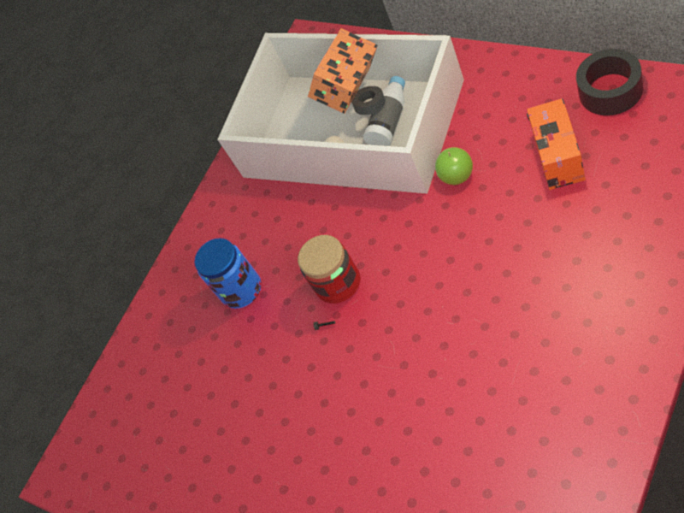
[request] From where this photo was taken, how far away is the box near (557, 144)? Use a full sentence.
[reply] The estimated depth of the box near (557, 144) from the camera is 1.58 meters.
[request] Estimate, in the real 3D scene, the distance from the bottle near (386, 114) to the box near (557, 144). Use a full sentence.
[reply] The distance of the bottle near (386, 114) from the box near (557, 144) is about 0.33 meters.
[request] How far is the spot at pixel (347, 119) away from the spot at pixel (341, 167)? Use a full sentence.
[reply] The 3D distance between the spot at pixel (347, 119) and the spot at pixel (341, 167) comes to 0.17 meters.
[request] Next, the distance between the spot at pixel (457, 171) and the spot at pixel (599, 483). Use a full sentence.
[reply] distance from the spot at pixel (457, 171) to the spot at pixel (599, 483) is roughly 0.58 meters
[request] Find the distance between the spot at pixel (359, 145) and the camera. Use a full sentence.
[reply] The distance between the camera and the spot at pixel (359, 145) comes out to 1.65 meters.
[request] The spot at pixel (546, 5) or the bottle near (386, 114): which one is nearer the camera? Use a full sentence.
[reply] Out of the spot at pixel (546, 5) and the bottle near (386, 114), closest to the camera is the bottle near (386, 114).
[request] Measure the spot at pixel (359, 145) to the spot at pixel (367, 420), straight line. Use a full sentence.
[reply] The spot at pixel (359, 145) and the spot at pixel (367, 420) sit about 0.47 meters from each other.
